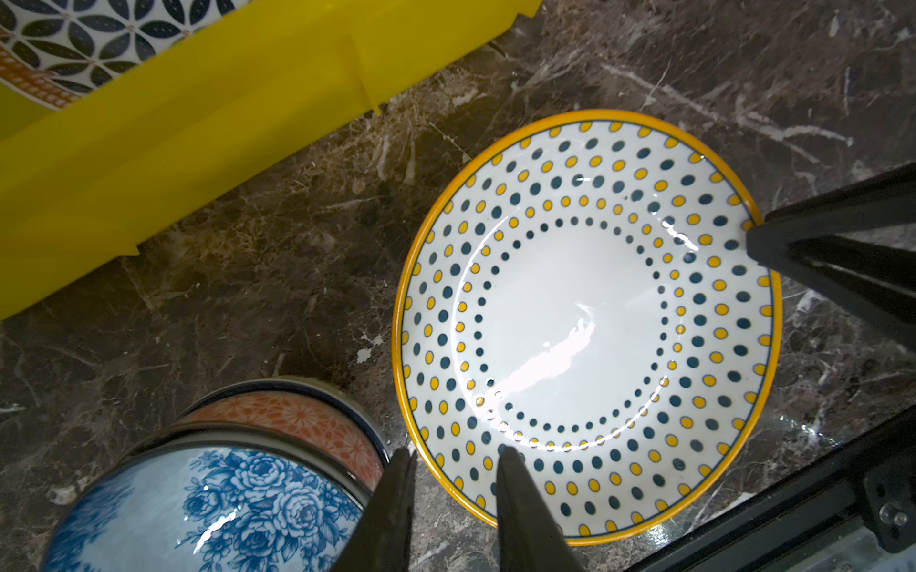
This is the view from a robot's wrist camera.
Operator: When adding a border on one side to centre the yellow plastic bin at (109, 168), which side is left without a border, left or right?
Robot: Right.
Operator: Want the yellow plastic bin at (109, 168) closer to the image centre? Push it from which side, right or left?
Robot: Left.
